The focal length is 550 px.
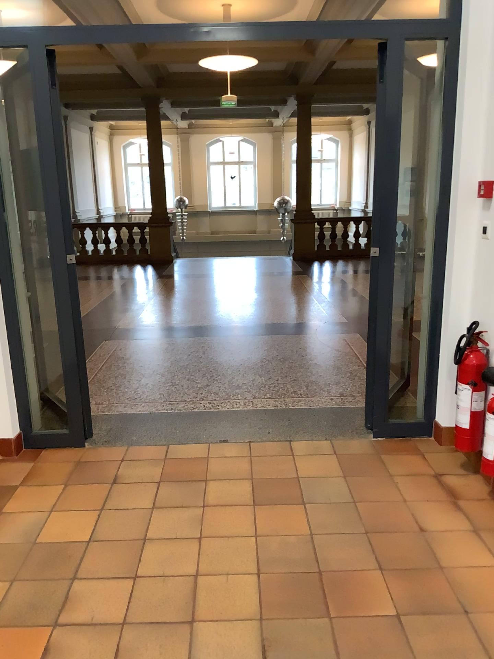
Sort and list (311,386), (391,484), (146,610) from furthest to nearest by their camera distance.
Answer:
1. (311,386)
2. (391,484)
3. (146,610)

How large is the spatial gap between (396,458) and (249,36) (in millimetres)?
2487

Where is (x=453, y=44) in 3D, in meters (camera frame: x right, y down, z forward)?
(1.08, -1.45, 2.85)

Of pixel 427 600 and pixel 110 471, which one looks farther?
pixel 110 471

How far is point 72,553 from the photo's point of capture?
238 centimetres

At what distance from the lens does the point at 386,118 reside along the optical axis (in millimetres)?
2982

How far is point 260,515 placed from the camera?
2.64 m

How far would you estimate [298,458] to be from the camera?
3.19 meters

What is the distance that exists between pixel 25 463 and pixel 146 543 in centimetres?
111

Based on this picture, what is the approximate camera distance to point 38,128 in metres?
2.97

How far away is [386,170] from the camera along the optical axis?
121 inches

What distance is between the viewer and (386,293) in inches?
132

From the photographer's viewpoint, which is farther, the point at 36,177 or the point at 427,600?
the point at 36,177

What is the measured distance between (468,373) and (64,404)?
2.29 m

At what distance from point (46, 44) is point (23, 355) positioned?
1.75 metres

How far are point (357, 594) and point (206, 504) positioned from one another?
2.95ft

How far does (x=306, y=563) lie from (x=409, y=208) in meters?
2.67

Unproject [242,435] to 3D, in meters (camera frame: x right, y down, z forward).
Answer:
(-0.03, 0.72, 3.51)

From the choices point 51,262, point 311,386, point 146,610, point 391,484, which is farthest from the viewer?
point 311,386

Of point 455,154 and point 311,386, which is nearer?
point 455,154

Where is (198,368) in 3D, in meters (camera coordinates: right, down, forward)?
(-0.42, 0.40, 4.77)

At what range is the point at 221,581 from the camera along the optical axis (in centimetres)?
219

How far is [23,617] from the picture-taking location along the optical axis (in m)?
2.03
